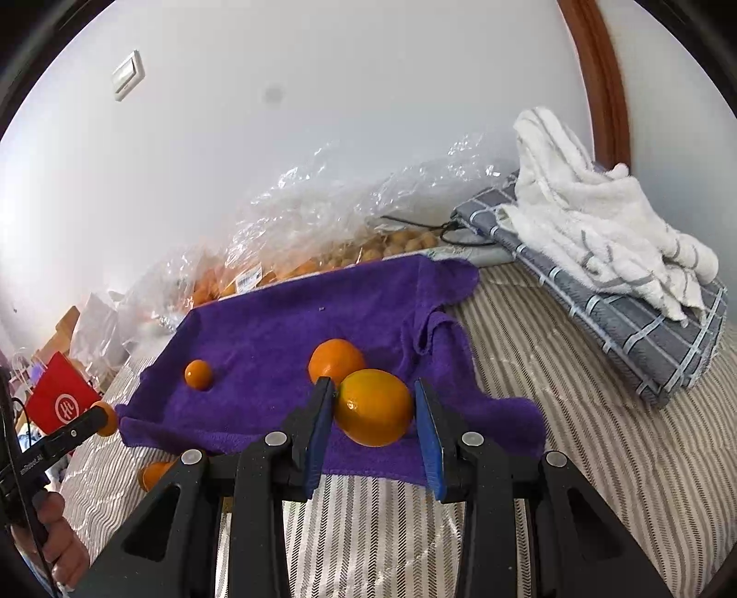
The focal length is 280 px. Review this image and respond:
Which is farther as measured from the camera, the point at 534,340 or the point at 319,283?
the point at 319,283

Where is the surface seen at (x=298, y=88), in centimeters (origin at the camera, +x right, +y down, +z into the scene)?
(-11.0, -32.9, 30.8)

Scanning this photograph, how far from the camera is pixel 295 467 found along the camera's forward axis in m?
0.07

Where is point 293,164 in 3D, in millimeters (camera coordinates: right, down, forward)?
(-124, -228, 383)

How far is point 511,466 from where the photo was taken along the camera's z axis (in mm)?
67

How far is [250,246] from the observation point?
393 millimetres

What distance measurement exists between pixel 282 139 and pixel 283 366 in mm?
336

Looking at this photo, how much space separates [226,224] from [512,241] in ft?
1.47

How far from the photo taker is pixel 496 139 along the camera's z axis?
34.5 centimetres

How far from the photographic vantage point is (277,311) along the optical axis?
328 mm

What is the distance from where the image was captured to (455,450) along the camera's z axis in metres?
0.07

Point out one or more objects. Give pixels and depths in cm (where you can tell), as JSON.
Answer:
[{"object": "red bag", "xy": [60, 399]}, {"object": "white towel", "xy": [599, 221], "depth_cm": 16.7}, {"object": "grey checked cloth", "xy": [645, 330]}, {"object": "purple towel", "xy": [285, 330], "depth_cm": 30.0}, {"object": "smaller orange", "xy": [198, 374], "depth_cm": 24.6}, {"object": "resting orange", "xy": [334, 356], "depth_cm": 19.4}]

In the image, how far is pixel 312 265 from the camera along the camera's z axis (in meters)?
0.37

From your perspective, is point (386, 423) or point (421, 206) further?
point (421, 206)

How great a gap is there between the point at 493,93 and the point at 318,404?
46.1 cm

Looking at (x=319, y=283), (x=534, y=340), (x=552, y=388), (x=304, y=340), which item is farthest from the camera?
(x=319, y=283)

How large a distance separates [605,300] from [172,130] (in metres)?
0.63

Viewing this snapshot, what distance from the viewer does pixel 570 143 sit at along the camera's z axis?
0.18 m
